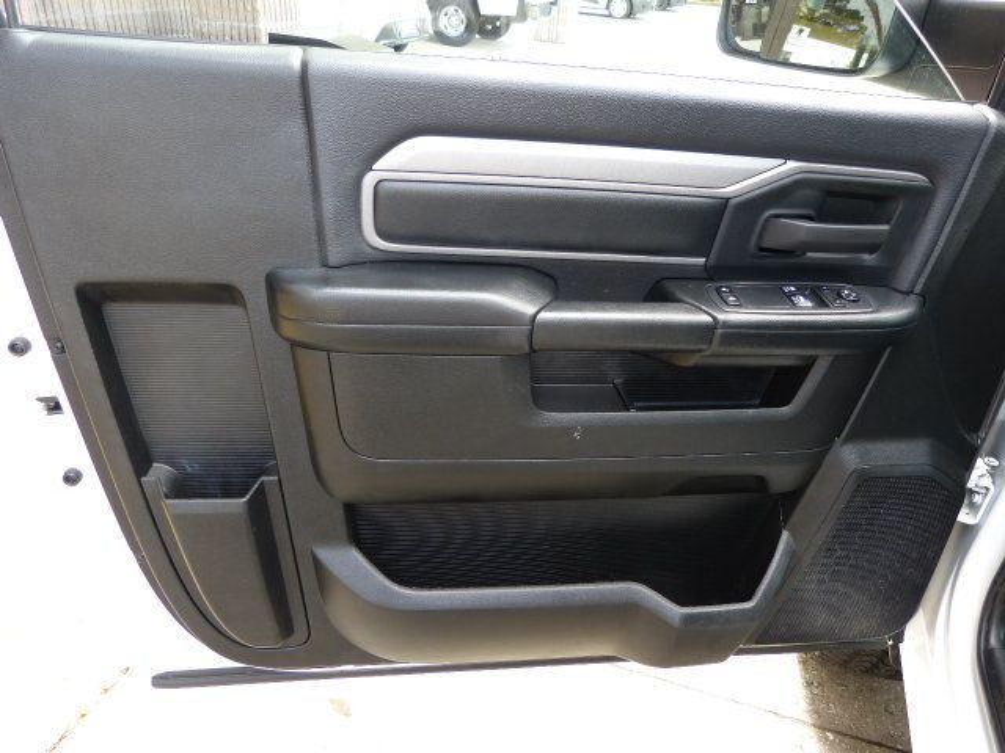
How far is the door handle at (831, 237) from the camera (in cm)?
70.9
